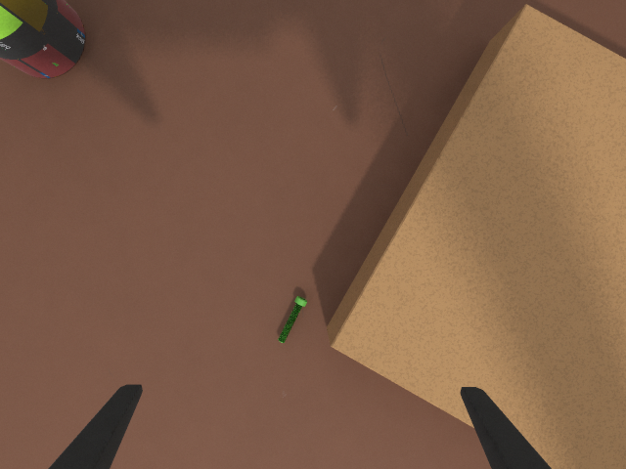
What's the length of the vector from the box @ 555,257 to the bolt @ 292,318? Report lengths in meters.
Around 0.154m.
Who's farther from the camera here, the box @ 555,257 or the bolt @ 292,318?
The bolt, by depth.
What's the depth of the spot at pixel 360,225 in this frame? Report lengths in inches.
Somewhere near 9.8in.
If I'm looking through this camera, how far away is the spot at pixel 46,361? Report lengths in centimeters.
About 24.7cm from the camera.
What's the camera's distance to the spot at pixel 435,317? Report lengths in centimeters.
Depth: 20.9cm.
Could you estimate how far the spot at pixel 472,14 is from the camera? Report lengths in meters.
About 0.251m.
